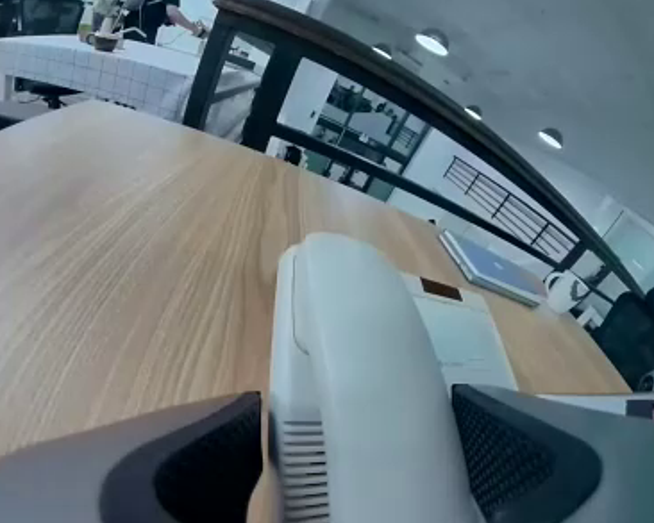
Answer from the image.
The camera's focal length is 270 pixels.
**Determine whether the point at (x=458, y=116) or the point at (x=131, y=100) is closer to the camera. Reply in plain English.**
Looks like the point at (x=458, y=116).

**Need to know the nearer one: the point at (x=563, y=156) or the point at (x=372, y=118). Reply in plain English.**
It looks like the point at (x=563, y=156) is nearer.

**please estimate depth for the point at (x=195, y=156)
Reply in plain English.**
The point at (x=195, y=156) sits about 0.35 m away.

